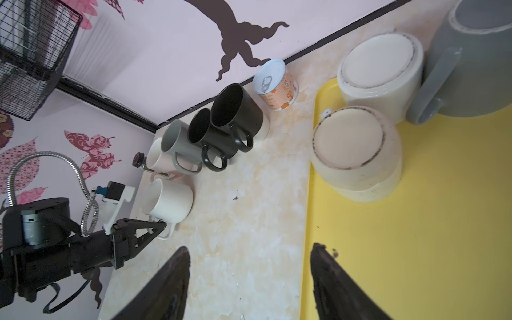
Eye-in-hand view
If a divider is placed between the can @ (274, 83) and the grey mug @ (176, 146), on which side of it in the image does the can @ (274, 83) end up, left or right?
right
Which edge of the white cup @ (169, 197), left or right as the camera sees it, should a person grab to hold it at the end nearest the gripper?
right
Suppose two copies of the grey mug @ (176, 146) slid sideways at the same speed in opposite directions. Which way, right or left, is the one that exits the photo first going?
left
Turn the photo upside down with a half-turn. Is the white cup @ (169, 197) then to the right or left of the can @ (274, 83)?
right
